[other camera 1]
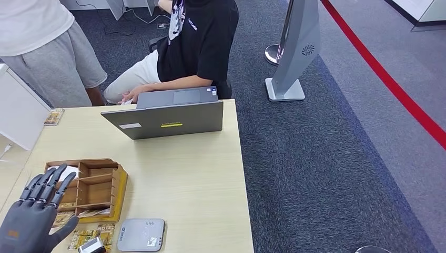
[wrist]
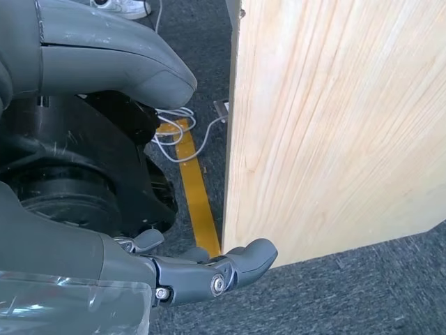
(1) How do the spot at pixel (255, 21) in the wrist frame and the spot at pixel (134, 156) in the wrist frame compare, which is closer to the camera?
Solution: The spot at pixel (255, 21) in the wrist frame
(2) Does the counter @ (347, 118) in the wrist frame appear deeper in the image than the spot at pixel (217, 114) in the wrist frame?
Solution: No
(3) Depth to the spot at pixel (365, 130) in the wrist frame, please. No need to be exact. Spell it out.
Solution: Thirty-seven centimetres
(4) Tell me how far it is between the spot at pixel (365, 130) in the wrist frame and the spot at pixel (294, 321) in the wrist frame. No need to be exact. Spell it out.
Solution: Fifty-six centimetres
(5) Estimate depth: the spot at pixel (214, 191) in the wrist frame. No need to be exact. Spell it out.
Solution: Ninety-four centimetres
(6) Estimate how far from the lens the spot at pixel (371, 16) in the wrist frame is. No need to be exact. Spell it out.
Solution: Twenty-four centimetres
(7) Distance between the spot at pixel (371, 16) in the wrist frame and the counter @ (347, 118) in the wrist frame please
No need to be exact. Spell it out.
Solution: Twelve centimetres
